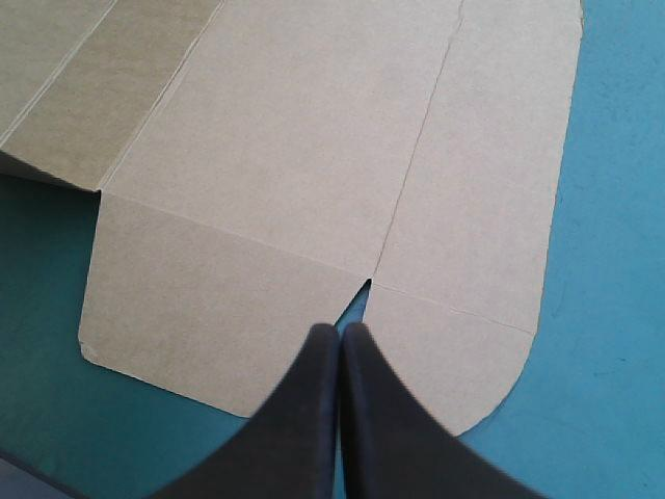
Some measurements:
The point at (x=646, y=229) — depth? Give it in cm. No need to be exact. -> 34 cm.
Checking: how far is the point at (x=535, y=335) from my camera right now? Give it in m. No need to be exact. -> 0.30 m.
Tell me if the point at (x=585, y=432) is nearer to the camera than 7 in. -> No.
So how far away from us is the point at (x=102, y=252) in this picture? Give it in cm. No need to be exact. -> 32 cm.
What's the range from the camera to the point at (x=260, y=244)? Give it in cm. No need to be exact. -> 32 cm.
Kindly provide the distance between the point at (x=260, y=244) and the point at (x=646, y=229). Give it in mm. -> 251 mm.
